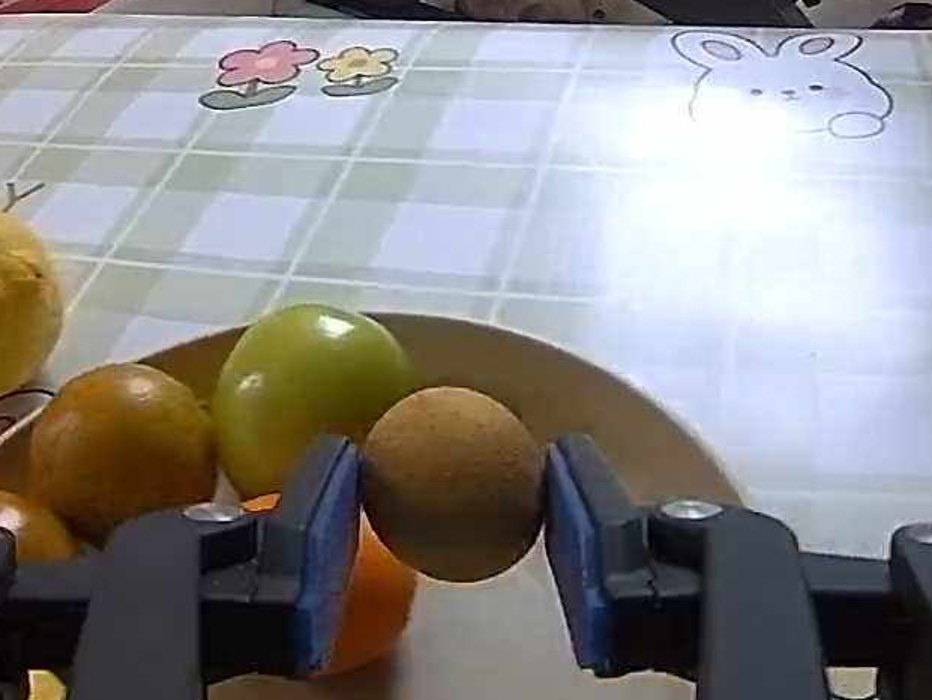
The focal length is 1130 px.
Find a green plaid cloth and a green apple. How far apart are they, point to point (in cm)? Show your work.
Green plaid cloth: pixel (902, 250), depth ≈ 29.5 cm
Green apple: pixel (312, 400), depth ≈ 22.6 cm
Gap in the image plane ≈ 15.7 cm
Depth gap = 29.5 - 22.6 = 6.9 cm
Total distance = sqrt(gap in the image plane^2 + depth gap^2) = sqrt(15.7^2 + 6.9^2) = 17.1 cm
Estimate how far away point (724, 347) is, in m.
0.278
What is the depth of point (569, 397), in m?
0.241
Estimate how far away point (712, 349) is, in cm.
27.7
